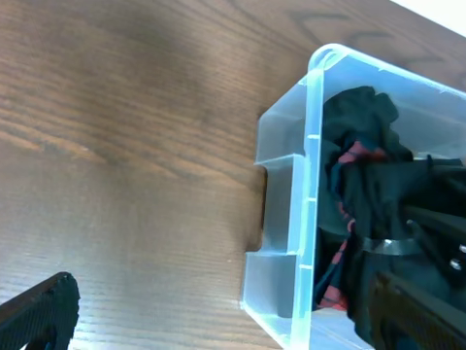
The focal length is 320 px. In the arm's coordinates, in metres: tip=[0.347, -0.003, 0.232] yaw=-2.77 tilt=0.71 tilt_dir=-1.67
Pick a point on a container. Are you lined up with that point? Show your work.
Container: at (450, 125)
Spot straight below the gripper: (126, 244)
Gap right in the picture ≈ 0.390 m
Gap up in the picture ≈ 0.151 m
Picture right, in the arm's axes = (cos(yaw), sin(yaw)) = (cos(-2.77), sin(-2.77)) = (-0.932, -0.363)
Picture up, in the arm's axes = (-sin(yaw), cos(yaw)) = (0.363, -0.932)
Move = gap right × picture right + gap up × picture up = 0.390 × (-0.932, -0.363) + 0.151 × (0.363, -0.932) = (-0.309, -0.282) m
New position = tip + move = (0.347, -0.003) + (-0.309, -0.282) = (0.038, -0.285) m
Distance to move = √((-0.309)² + (-0.282)²) = 0.418 m
Lined up (within 0.02 m)? 0.418 ≥ 0.02, so no
